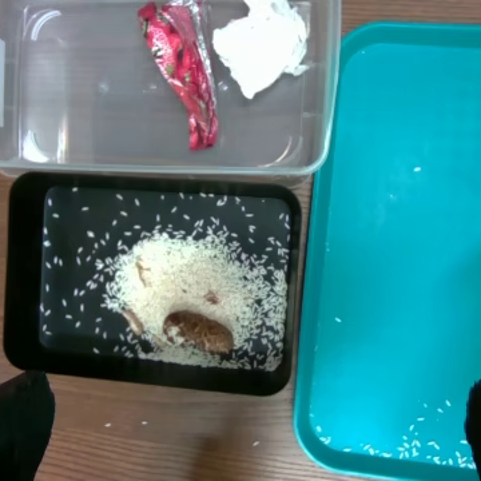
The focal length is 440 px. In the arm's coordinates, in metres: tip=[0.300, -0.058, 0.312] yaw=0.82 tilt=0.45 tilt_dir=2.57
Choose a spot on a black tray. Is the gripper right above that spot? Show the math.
Black tray: at (56, 353)
Spot straight below the gripper: (287, 272)
Gap right in the picture: about -0.231 m
Gap up in the picture: about -0.087 m
Picture right, in the arm's axes = (cos(yaw), sin(yaw)) = (cos(0.82), sin(0.82)) = (0.682, 0.731)
Picture up, in the arm's axes = (-sin(yaw), cos(yaw)) = (-0.731, 0.682)
Move = gap right * picture right + gap up * picture up = -0.231 * (0.682, 0.731) + (-0.087) * (-0.731, 0.682) = (-0.094, -0.228) m
Target = tip + move = (0.300, -0.058) + (-0.094, -0.228) = (0.206, -0.286) m
Length of the move = sqrt((-0.094)^2 + (-0.228)^2) = 0.247 m
Lined up (within 0.02 m)? 0.247 >= 0.02, so no
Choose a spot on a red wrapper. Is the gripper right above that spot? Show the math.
Red wrapper: at (173, 24)
Spot straight below the gripper: (287, 272)
Gap right in the picture: about -0.104 m
Gap up in the picture: about 0.220 m
Picture right, in the arm's axes = (cos(yaw), sin(yaw)) = (cos(0.82), sin(0.82)) = (0.682, 0.731)
Picture up, in the arm's axes = (-sin(yaw), cos(yaw)) = (-0.731, 0.682)
Move = gap right * picture right + gap up * picture up = -0.104 * (0.682, 0.731) + 0.220 * (-0.731, 0.682) = (-0.232, 0.074) m
Target = tip + move = (0.300, -0.058) + (-0.232, 0.074) = (0.068, 0.016) m
Length of the move = sqrt((-0.232)^2 + 0.074^2) = 0.244 m
Lined up (within 0.02 m)? 0.244 >= 0.02, so no
